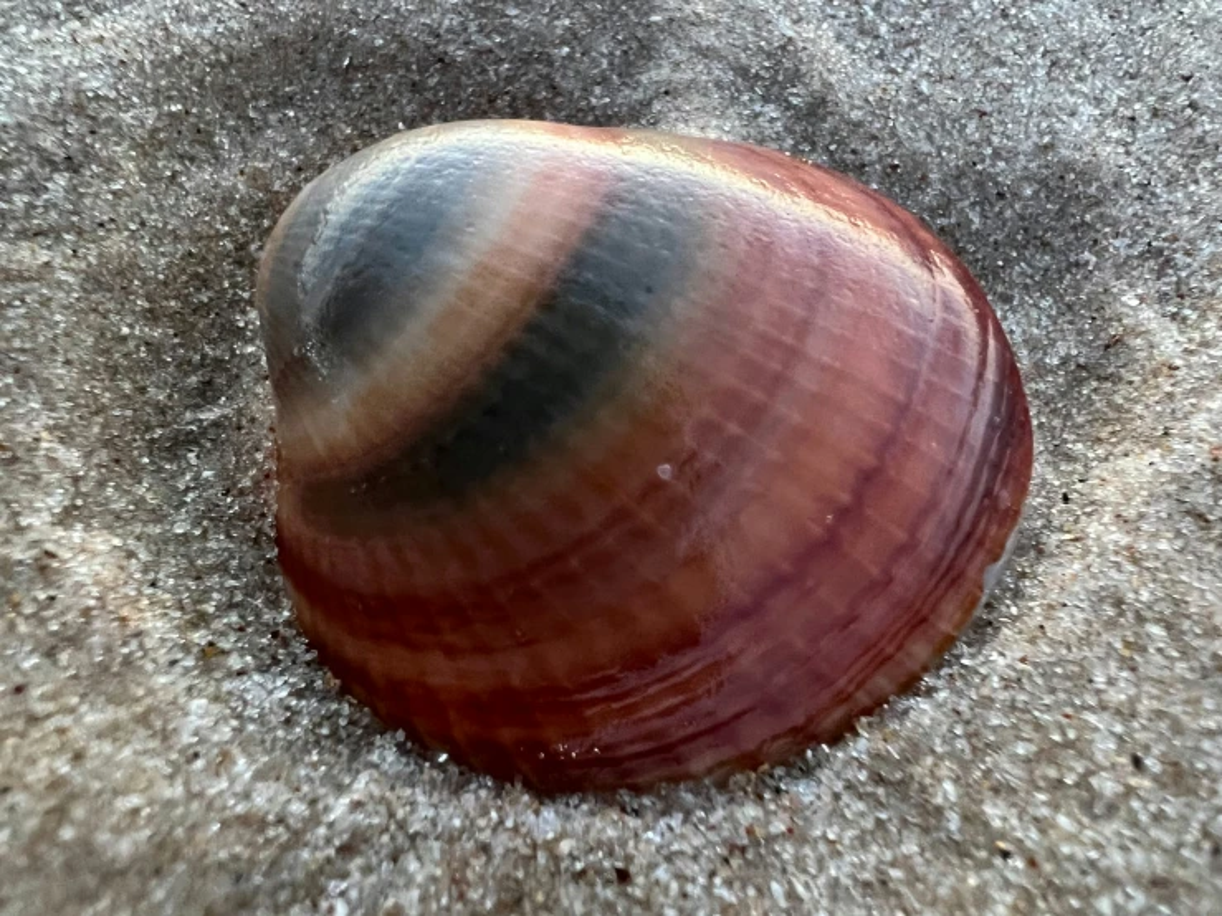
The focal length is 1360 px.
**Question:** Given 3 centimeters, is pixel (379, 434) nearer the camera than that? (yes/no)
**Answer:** No

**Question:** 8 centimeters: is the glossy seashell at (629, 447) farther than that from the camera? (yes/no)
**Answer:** No

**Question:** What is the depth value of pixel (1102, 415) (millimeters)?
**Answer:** 73 millimeters

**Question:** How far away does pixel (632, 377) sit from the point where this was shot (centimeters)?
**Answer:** 5.9 centimeters

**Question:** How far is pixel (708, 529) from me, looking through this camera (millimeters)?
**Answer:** 59 millimeters

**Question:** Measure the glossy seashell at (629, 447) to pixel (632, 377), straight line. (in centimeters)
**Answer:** 0.3 centimeters

